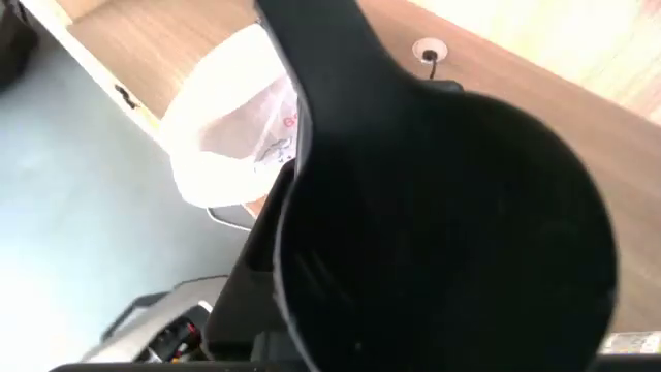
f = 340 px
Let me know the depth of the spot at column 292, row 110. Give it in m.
around 0.522 metres
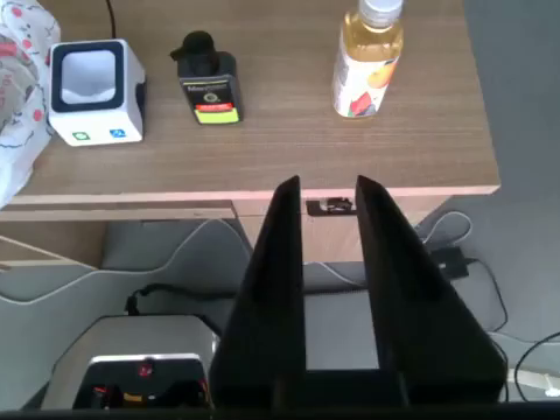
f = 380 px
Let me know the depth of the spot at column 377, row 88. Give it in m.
around 0.440 metres
